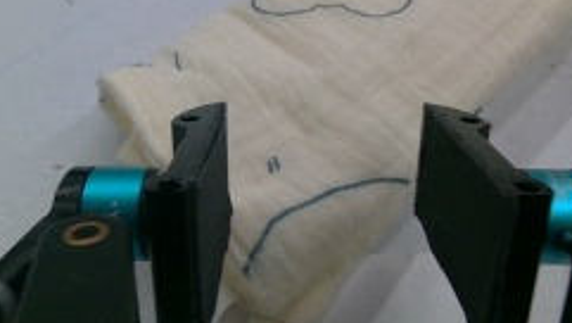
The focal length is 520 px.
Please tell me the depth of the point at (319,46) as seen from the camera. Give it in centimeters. 13.9 cm
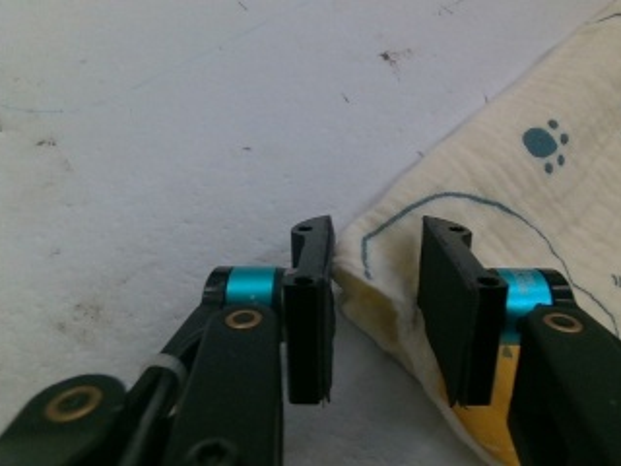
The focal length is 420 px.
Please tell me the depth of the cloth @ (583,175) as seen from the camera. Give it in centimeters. 12.7 cm
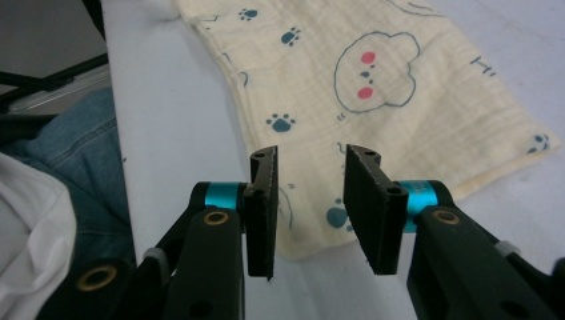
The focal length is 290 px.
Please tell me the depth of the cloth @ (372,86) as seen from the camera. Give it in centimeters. 17.4 cm
